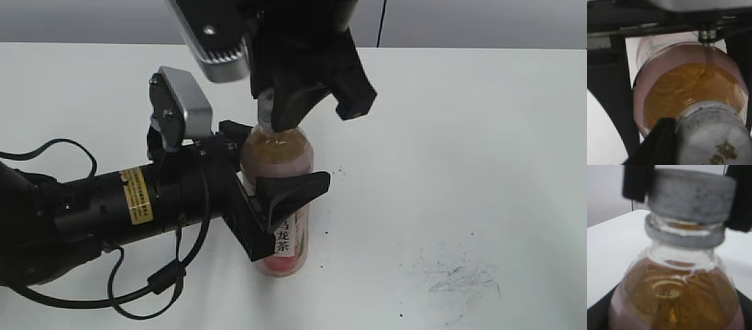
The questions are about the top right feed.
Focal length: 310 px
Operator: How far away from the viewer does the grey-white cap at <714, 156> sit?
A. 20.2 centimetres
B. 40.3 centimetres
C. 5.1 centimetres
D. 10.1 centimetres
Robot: D
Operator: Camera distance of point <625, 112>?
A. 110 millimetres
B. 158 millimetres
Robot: B
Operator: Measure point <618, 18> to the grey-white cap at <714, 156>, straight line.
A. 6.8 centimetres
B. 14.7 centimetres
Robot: A
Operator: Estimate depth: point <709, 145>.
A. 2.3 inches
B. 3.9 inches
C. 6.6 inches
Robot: B
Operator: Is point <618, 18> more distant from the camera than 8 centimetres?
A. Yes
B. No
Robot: A
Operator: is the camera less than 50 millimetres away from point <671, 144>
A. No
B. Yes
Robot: A
